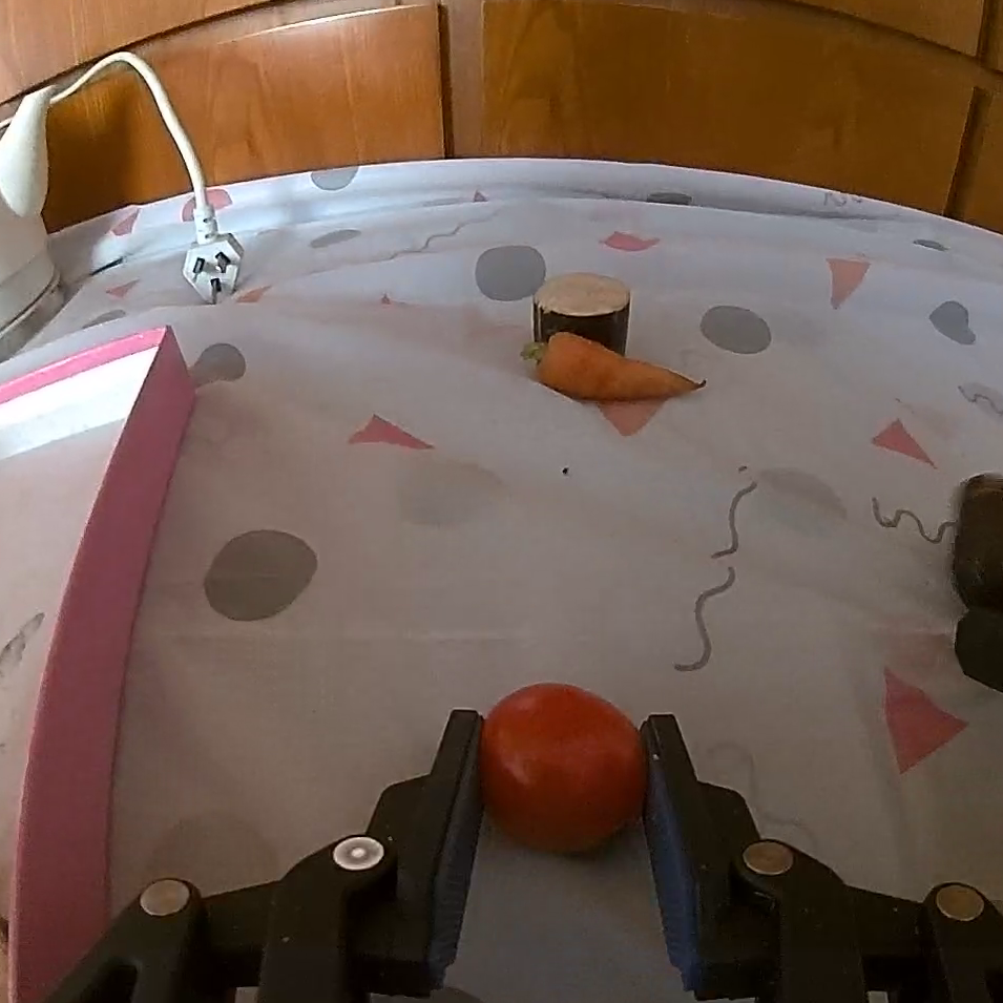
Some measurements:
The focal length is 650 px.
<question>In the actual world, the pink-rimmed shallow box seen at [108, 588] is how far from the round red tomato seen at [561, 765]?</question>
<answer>~11.0 cm</answer>
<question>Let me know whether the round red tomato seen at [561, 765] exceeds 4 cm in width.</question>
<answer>No</answer>
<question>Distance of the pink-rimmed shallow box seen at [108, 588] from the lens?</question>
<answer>~12.3 cm</answer>
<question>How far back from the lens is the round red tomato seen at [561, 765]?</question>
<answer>~10.1 cm</answer>
